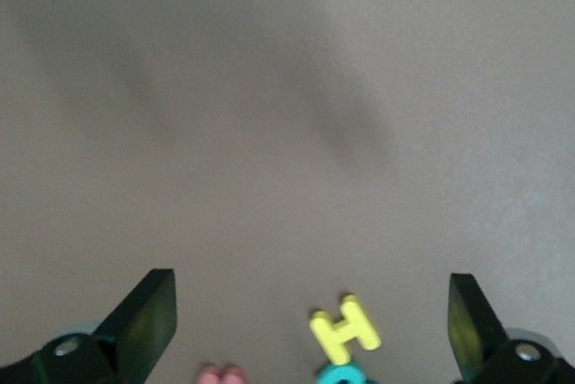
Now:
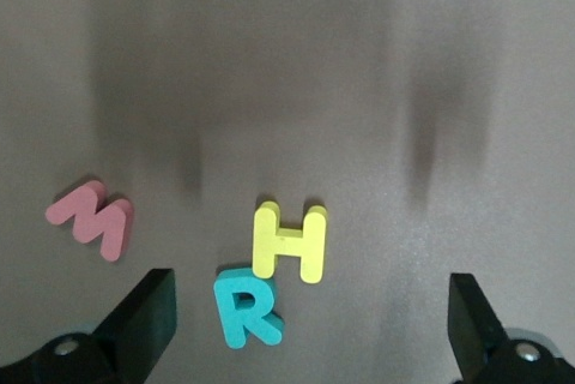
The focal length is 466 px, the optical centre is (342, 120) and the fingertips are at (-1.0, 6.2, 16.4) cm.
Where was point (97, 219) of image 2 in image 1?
out of view
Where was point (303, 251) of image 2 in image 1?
[355, 331]
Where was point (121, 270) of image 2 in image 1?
out of view
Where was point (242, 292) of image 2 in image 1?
[338, 381]
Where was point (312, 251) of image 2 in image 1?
[360, 328]
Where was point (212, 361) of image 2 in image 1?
out of view
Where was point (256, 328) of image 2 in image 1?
out of view
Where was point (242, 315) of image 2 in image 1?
out of view
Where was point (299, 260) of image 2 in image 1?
[357, 339]
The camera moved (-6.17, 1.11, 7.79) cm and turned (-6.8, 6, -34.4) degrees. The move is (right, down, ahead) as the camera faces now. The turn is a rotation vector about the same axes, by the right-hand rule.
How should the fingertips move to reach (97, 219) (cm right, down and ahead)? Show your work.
Match in image 1: out of view, so can't triangulate
Depth ≈ 19.4 cm
Right of the camera = (x - centre x) × depth / focal length = (97 - 342) × 19.4 / 466 = -10.2 cm
Down from the camera = (y - centre y) × depth / focal length = (219 - 120) × 19.4 / 466 = 4.1 cm
Offset = (right, down, depth) - fingertips = (-10.2, 4.1, 19.4) - (-1.0, 6.2, 16.4) = (-9.2, -2.1, 3.0) cm
Would closing now pinch that exact spot? no
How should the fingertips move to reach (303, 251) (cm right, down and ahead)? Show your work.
Match in image 1: (355, 331)
Lens distortion: small
With the camera's turn undone = (355, 331) rotated by (6.8, -6, 34.4) degrees = (207, 231)
Parallax in x = 207 - 303 = -96 px
Pixels from centre = 207 - 342 = -135 px
Depth = (focal length × move right - pixels from centre × move ahead) / parallax = (466 × (-6.17) - (-135) × 7.79) / (-96) = (-2875.22 - (-1051.65)) / (-96) = -1823.57 / (-96) = 19.0 cm
Right of the camera = (x - centre x) × depth / focal length = (303 - 342) × 19.0 / 466 = -1.6 cm
Down from the camera = (y - centre y) × depth / focal length = (251 - 120) × 19.0 / 466 = 5.3 cm
Offset = (right, down, depth) - fingertips = (-1.6, 5.3, 19.0) - (-1.0, 6.2, 16.4) = (-0.6, -0.9, 2.6) cm
Would closing now pinch that exact spot? no
